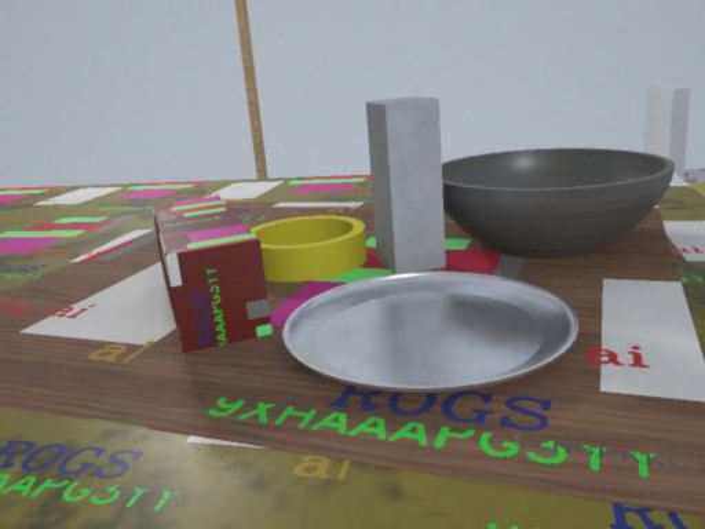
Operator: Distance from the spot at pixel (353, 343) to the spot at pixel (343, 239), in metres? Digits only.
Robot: 0.129
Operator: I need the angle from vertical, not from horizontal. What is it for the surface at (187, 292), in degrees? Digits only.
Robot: 0
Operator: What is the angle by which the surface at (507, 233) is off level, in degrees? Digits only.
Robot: 50
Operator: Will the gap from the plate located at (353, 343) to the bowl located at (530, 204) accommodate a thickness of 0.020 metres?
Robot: Yes
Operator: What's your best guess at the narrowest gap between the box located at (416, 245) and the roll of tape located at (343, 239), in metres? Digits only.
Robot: 0.008
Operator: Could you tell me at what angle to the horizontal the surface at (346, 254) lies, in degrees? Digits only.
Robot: 90
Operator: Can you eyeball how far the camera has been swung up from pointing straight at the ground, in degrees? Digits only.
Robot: 72
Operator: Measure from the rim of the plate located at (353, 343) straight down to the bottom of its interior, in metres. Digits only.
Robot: 0.008
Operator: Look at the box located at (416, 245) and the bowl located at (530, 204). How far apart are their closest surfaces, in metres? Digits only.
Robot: 0.006
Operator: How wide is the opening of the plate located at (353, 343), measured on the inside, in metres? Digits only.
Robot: 0.147
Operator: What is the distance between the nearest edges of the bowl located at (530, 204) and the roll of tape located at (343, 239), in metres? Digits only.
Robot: 0.056
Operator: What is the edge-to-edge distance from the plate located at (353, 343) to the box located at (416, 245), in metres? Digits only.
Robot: 0.025
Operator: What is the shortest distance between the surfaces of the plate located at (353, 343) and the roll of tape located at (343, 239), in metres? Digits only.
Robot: 0.047
